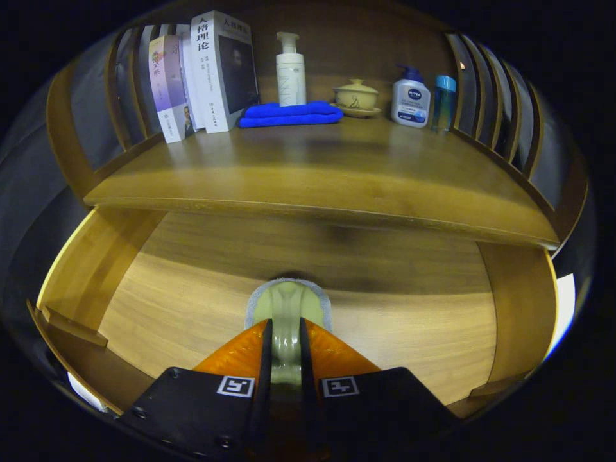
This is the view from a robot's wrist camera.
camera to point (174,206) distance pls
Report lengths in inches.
4.8 in
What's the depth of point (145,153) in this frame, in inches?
8.4 in
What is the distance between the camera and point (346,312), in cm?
17.4 cm
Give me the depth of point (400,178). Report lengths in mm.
134 mm
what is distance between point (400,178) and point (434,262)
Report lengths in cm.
14.1 cm
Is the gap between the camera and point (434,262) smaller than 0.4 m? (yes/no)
yes
